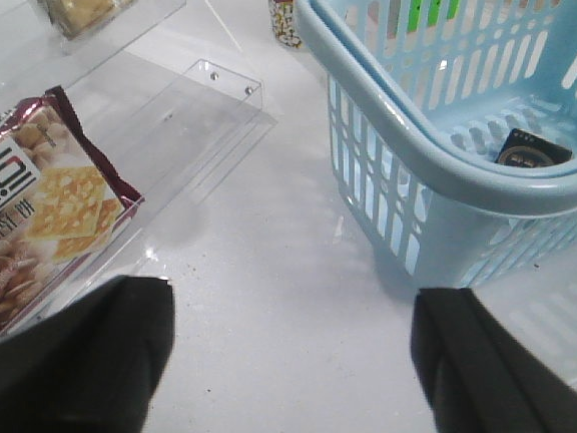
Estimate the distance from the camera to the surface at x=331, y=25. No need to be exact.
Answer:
28 cm
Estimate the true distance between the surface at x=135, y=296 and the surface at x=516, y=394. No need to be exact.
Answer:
7 cm
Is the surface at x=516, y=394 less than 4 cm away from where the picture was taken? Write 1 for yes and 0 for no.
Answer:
0
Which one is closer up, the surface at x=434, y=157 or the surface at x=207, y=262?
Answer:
The surface at x=434, y=157
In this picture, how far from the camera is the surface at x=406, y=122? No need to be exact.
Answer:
24 cm
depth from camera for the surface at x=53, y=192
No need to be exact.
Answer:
35 cm
